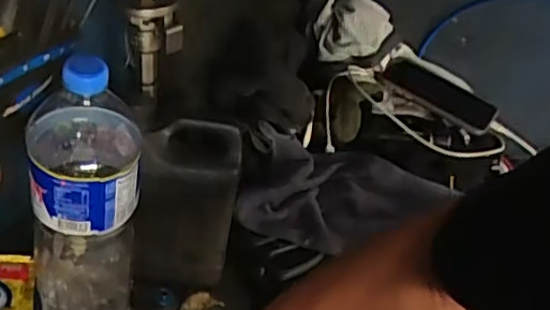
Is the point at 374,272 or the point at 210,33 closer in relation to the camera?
the point at 374,272

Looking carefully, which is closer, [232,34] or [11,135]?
[11,135]

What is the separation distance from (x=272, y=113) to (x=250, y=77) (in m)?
0.050

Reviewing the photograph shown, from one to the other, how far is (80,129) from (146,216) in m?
0.138

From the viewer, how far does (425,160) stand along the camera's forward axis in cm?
79.4

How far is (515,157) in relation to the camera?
92.2cm

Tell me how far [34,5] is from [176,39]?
15.2 centimetres

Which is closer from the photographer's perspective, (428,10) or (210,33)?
(210,33)

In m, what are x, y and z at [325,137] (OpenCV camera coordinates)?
(0.059, -0.020, 0.792)

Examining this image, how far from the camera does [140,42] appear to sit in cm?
58.0

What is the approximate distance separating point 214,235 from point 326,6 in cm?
38.3

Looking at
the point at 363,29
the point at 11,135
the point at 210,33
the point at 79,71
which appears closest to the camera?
the point at 79,71

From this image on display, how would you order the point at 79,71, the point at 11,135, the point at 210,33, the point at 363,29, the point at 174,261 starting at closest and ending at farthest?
the point at 79,71
the point at 11,135
the point at 174,261
the point at 210,33
the point at 363,29

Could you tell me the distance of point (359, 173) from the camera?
738mm

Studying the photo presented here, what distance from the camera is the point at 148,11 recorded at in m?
0.545

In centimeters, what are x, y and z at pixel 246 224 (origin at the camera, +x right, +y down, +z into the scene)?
(-3.2, 7.4, 67.0)

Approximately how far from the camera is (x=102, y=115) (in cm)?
50.2

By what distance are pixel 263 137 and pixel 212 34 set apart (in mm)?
129

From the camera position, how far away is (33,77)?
467 millimetres

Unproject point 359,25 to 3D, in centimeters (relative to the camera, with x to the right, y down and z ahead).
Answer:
(10.6, -16.7, 85.9)

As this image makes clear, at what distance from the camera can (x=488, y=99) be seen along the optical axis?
88.1cm

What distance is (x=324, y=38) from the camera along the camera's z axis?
0.870 metres

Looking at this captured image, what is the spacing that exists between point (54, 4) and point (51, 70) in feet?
0.170
